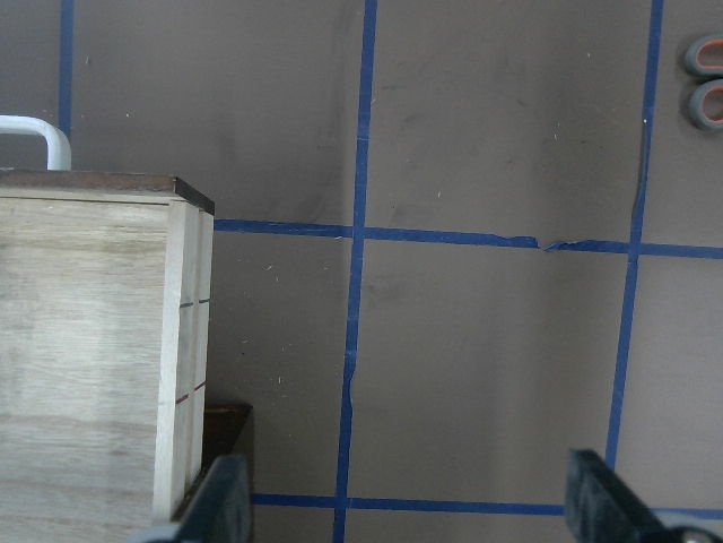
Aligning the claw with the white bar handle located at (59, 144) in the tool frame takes 19.8 cm to the left and 12.0 cm up.
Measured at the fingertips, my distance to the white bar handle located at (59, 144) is 28.5 cm.
